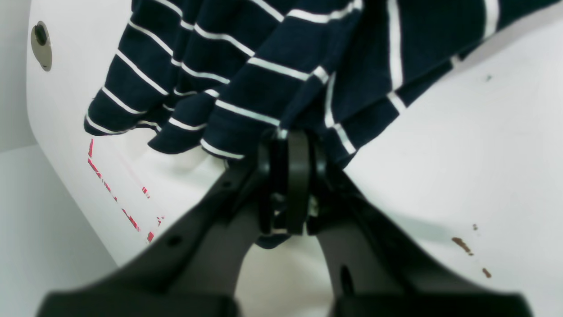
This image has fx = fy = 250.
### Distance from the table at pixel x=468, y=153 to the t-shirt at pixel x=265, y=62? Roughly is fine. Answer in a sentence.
The real-world distance between the t-shirt at pixel x=265, y=62 and the table at pixel x=468, y=153 is approximately 10 cm.

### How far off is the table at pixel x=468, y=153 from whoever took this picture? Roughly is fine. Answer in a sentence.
The table at pixel x=468, y=153 lies at roughly 10 cm from the camera.

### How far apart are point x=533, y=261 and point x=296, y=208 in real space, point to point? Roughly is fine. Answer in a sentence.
In the real scene, point x=533, y=261 and point x=296, y=208 are separated by 11 cm, point to point.

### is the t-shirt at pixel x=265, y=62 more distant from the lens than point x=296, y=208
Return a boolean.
True

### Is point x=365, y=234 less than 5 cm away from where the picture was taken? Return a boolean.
False

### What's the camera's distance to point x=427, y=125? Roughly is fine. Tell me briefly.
In camera coordinates, point x=427, y=125 has a depth of 11 cm.

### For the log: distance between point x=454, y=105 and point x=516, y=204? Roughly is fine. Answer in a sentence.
Taking depth into account, point x=454, y=105 and point x=516, y=204 are 5 cm apart.

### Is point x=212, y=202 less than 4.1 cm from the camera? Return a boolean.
False

